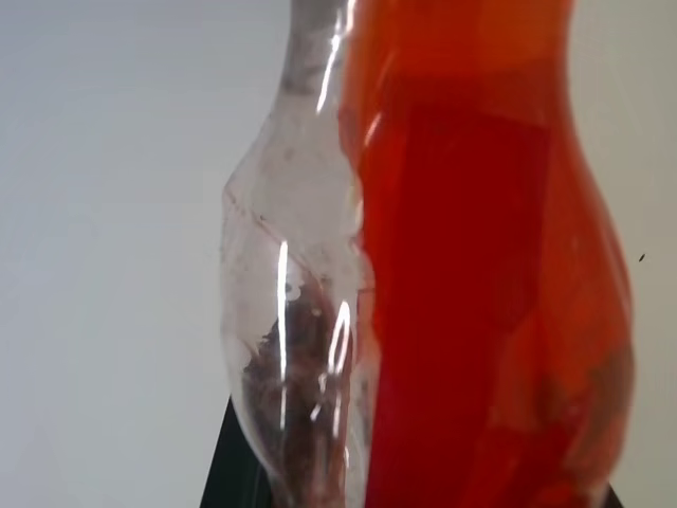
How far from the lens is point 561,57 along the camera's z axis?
26.5 cm
